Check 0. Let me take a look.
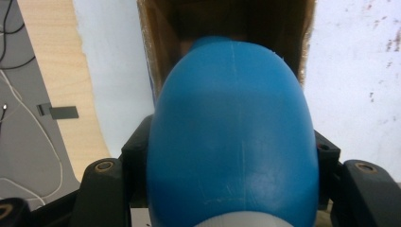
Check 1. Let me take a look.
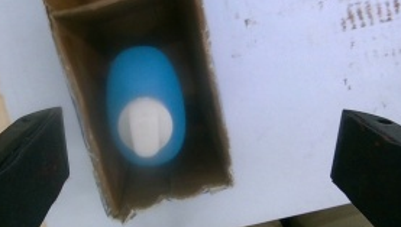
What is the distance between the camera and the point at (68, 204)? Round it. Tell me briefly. 39 cm or so.
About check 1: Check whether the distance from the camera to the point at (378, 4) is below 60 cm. Yes
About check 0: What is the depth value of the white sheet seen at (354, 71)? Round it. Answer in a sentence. The depth is 29 cm.
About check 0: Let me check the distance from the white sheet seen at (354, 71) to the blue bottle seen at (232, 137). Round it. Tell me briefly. About 32 cm, straight-line.
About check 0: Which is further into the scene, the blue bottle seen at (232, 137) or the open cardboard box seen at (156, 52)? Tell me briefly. Looks like the open cardboard box.
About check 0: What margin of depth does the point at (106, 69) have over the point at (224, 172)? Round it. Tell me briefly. Approximately 24 cm.
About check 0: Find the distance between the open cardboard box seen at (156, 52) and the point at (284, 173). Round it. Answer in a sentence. My estimate is 11 cm.
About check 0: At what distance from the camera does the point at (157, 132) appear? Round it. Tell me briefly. Roughly 7 cm from the viewpoint.
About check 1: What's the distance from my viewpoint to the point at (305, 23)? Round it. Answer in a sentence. That's 39 cm.
